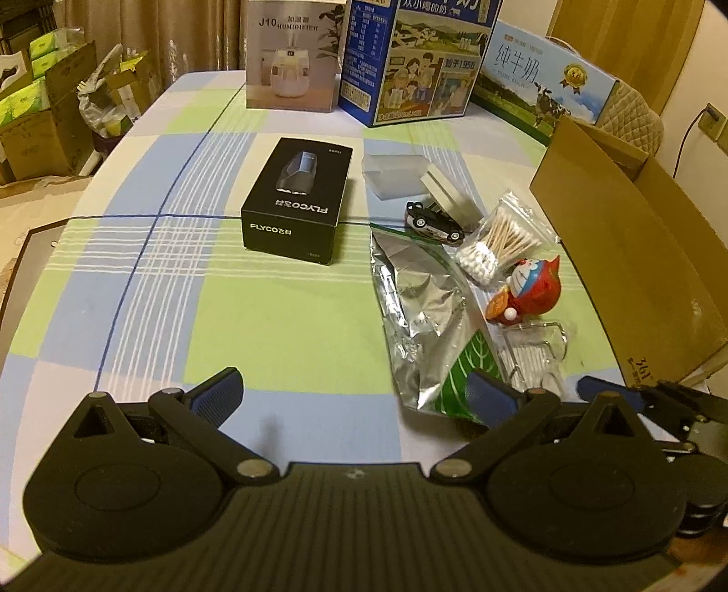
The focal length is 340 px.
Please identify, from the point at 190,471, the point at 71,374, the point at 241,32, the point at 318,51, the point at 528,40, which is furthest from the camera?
the point at 241,32

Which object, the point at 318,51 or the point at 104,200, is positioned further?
the point at 318,51

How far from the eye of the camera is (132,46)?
0.972 m

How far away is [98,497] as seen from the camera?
40 millimetres

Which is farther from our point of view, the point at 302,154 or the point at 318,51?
the point at 318,51

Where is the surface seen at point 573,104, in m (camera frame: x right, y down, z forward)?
(0.393, -0.332, 0.451)

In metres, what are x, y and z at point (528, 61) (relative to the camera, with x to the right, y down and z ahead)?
(0.323, -0.422, 0.464)

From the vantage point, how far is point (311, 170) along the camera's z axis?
29.5 centimetres

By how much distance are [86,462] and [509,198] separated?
14.05 inches

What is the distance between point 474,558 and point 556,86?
0.680m

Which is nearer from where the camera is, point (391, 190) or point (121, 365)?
point (121, 365)

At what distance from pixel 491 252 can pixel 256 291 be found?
20.7 centimetres

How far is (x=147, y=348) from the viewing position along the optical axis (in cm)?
21.5

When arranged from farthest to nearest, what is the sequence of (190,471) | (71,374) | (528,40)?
(528,40), (71,374), (190,471)

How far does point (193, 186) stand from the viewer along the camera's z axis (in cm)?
32.7

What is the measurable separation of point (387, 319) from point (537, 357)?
12.7cm

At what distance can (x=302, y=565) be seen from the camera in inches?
1.46

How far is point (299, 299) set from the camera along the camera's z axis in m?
0.263

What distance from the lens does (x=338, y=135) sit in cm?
42.4

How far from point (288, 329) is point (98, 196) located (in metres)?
0.289

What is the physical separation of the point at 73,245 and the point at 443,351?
0.356 m

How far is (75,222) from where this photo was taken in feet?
0.900

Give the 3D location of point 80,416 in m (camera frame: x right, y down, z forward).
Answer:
(-0.073, 0.034, 0.064)
